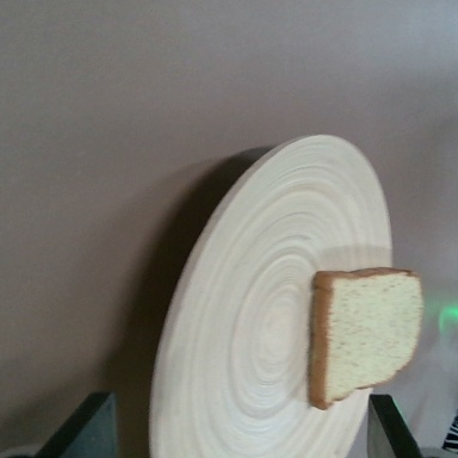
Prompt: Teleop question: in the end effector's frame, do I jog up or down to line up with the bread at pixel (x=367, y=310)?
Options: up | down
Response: down

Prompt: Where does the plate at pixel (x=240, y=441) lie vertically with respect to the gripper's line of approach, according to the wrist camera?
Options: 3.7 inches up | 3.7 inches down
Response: 3.7 inches down

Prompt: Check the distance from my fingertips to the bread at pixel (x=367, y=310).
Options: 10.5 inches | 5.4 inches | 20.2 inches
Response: 10.5 inches

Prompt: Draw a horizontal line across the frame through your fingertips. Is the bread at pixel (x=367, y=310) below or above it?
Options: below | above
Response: above

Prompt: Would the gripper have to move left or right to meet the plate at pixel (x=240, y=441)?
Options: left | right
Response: left

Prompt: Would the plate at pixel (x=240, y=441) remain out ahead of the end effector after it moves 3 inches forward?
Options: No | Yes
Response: Yes

